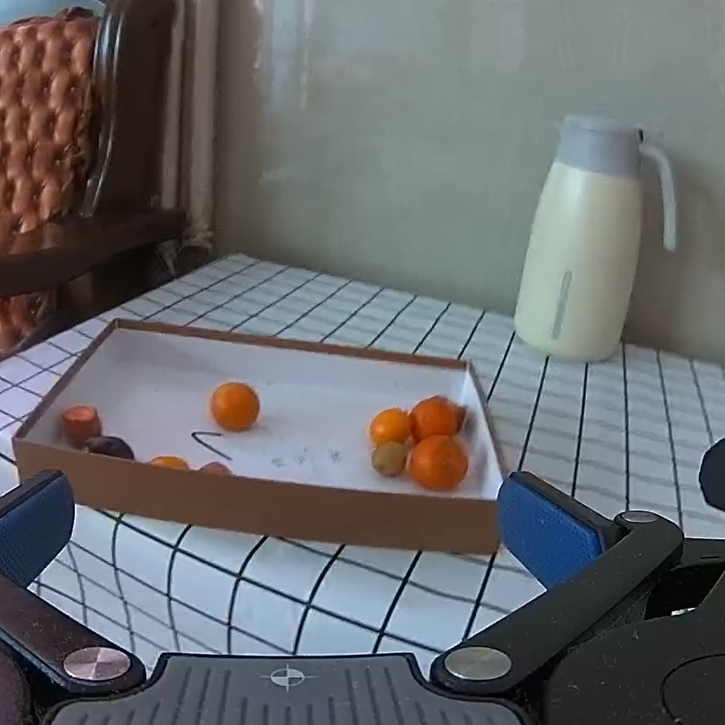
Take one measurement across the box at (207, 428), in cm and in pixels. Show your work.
True size ≈ 34.0 cm
Endpoints: (36, 408), (499, 464)
Size in pixels = √((499 − 36)² + (464 − 408)²) = 466 px
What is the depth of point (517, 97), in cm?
75.4
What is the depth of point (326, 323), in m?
0.743
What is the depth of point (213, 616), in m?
0.382
